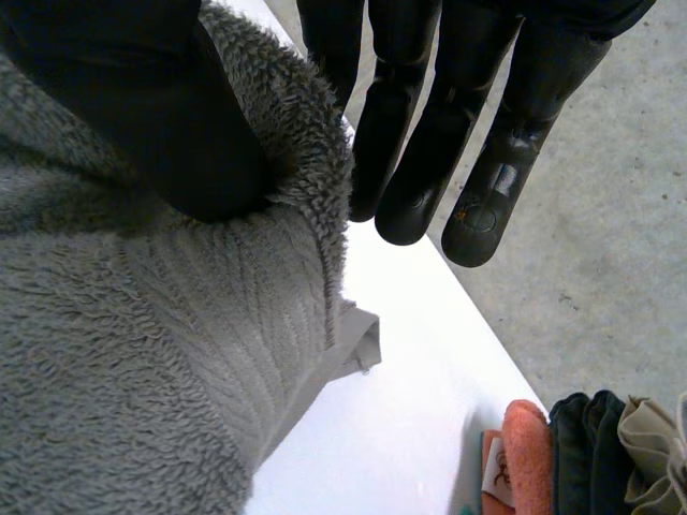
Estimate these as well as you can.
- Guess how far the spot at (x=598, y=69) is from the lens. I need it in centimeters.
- 49.5 centimeters
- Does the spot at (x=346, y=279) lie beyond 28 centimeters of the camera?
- Yes
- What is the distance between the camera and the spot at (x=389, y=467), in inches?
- 10.5 inches
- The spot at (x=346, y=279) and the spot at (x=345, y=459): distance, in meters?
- 0.150 meters
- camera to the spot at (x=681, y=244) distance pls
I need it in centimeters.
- 49.5 centimeters
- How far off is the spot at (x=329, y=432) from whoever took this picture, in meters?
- 0.244 meters
